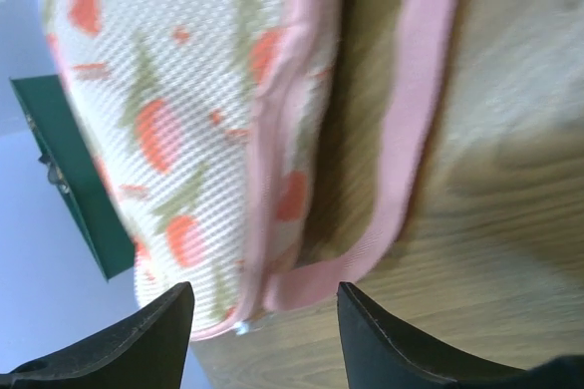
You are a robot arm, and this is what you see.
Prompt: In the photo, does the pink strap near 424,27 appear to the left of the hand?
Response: No.

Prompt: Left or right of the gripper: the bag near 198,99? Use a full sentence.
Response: To center on the bag near 198,99, the arm must translate left.

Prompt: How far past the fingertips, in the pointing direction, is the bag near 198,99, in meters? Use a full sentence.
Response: The along-axis distance from the fingertips to the bag near 198,99 works out to 0.056 m.

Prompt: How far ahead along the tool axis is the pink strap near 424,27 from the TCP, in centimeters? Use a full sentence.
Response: The approach-axis offset between the TCP and the pink strap near 424,27 is 4.6 cm.

